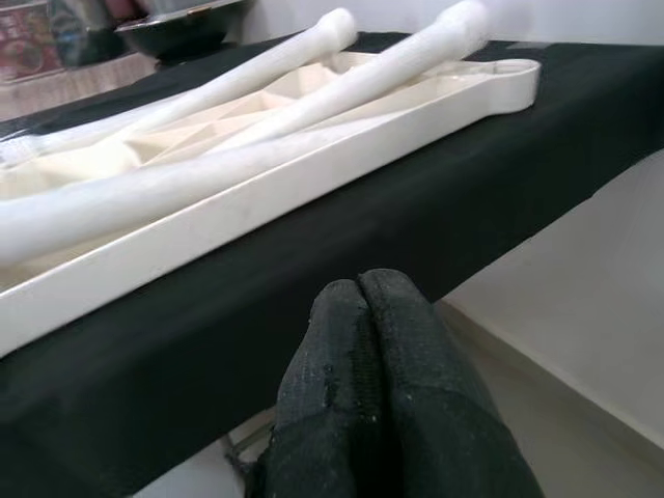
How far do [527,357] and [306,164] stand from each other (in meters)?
0.786

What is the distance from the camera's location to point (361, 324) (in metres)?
0.073

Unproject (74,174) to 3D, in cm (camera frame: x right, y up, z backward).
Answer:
(-25.6, 7.1, -41.5)

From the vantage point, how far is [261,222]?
0.273m

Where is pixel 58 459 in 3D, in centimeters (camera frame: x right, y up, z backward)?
(-13.7, -10.5, -20.9)

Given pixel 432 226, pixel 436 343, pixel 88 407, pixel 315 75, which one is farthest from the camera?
pixel 315 75

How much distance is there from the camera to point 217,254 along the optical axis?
0.262 metres

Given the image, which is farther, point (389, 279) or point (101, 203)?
point (101, 203)

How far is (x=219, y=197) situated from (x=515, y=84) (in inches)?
9.99

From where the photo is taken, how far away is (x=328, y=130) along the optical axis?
296 millimetres

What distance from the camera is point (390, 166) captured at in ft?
1.025

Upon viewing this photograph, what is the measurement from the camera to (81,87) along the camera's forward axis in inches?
50.26

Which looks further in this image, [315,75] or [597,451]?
[597,451]

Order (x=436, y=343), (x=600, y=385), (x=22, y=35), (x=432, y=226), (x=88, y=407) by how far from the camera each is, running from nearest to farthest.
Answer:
(x=436, y=343), (x=88, y=407), (x=432, y=226), (x=600, y=385), (x=22, y=35)

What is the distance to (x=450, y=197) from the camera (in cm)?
29.4

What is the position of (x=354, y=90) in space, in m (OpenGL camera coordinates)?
(0.016, 0.128, -0.347)

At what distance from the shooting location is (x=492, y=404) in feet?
0.205

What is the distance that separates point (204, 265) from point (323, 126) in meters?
0.139

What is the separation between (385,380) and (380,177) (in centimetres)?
24.9

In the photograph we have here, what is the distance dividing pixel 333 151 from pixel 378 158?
40 mm

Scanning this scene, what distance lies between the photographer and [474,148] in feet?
1.031

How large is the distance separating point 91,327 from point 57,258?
0.154 ft

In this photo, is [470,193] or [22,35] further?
[22,35]
